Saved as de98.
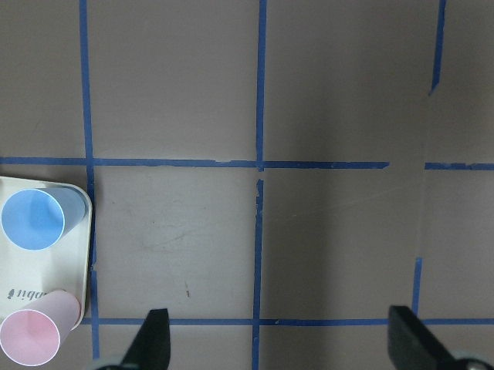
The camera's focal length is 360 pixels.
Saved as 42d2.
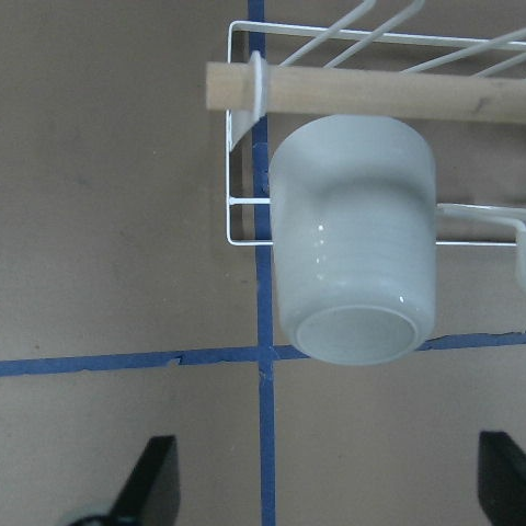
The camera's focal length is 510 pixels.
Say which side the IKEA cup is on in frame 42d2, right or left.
right
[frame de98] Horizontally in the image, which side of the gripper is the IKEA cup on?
left
